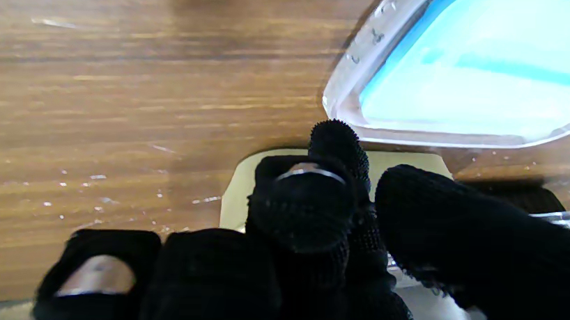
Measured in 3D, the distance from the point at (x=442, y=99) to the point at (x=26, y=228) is 28.5 cm.
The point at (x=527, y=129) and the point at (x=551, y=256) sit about 20.9 cm from each other.
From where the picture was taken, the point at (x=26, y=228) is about 26.2 cm away.
